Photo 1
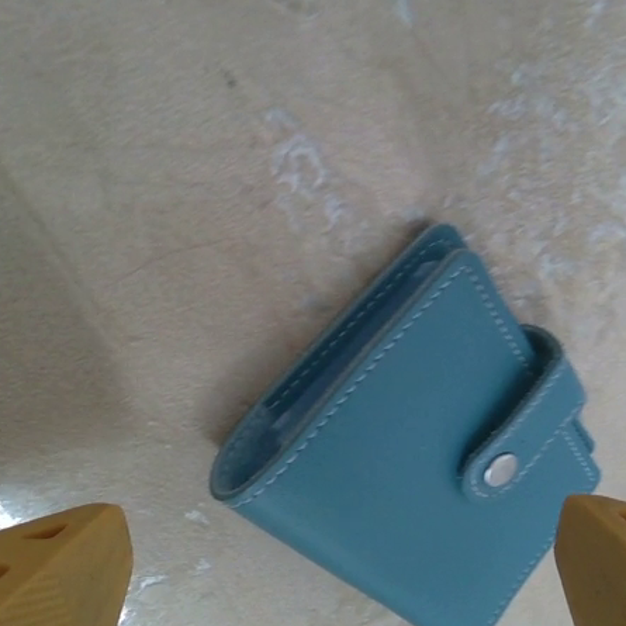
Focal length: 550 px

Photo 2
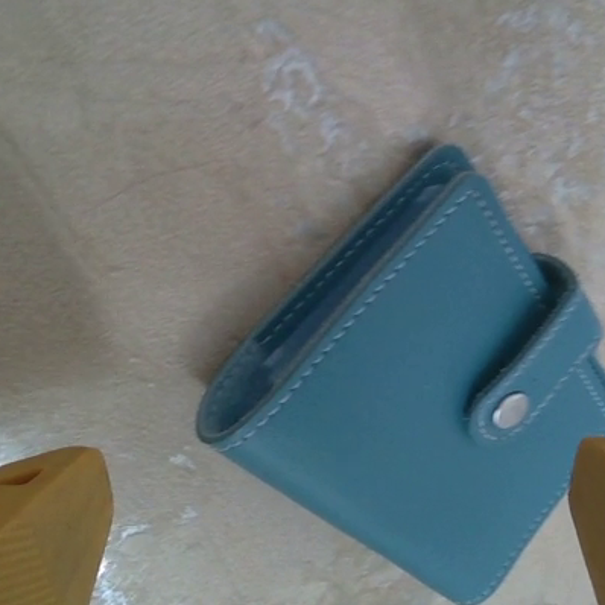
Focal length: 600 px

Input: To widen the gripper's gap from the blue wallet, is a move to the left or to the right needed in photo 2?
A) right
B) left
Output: B)
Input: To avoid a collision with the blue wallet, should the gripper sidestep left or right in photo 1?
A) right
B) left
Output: B)
